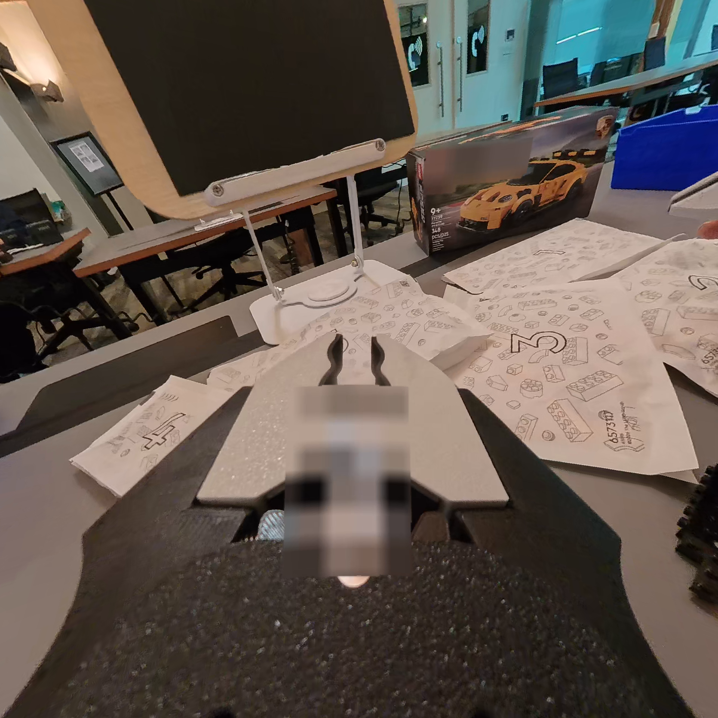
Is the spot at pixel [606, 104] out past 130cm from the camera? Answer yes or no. Yes
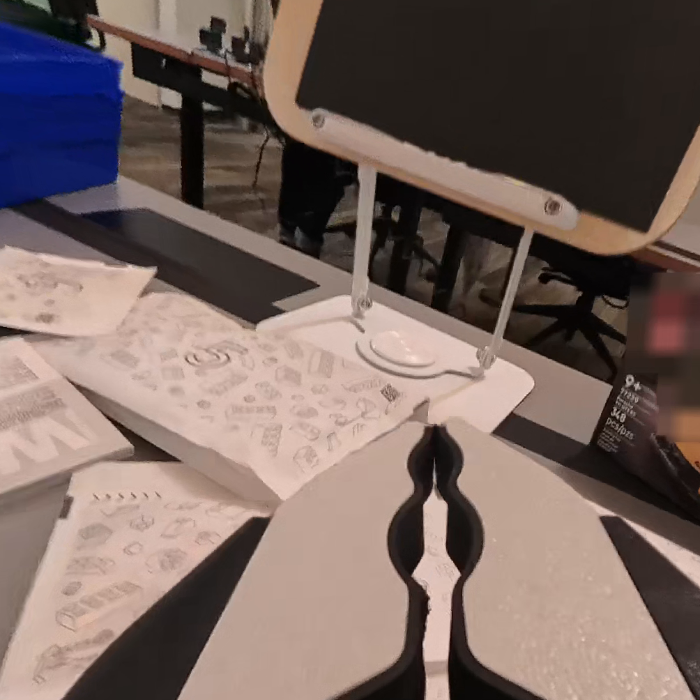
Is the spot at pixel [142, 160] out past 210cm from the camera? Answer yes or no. Yes
